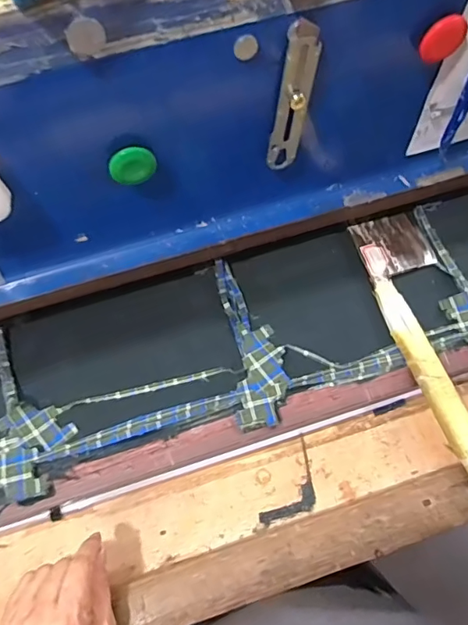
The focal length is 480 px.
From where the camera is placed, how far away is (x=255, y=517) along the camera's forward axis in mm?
495

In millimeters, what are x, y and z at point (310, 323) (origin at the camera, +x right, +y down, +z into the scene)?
(87, 13, 550)

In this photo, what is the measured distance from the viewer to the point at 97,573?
0.414m

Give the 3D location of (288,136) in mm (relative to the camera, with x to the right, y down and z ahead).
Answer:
(50, -161, 438)

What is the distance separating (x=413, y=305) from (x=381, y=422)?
13.9 cm

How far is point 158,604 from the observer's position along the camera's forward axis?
438 mm

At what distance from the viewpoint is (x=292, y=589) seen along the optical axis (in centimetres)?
44.1

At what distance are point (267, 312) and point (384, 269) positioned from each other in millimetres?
145

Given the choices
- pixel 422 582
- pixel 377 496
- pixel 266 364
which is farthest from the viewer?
pixel 422 582

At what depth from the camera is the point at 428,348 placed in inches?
20.27

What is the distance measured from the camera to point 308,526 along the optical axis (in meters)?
0.460

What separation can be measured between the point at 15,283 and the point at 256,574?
1.240 feet

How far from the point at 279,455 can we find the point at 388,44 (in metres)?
0.541

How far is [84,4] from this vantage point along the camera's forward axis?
0.292m

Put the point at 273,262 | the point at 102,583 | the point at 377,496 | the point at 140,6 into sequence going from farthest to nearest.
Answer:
the point at 273,262
the point at 377,496
the point at 102,583
the point at 140,6

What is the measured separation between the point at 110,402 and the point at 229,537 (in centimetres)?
18.7

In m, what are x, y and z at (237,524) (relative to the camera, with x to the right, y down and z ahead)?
(0.004, 0.219, 0.494)

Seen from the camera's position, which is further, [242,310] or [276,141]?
[242,310]

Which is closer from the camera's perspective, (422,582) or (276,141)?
(276,141)

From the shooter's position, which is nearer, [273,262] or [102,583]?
[102,583]

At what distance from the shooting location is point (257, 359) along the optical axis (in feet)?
1.725

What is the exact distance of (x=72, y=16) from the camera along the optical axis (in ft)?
0.969

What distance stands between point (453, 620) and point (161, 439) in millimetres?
1264
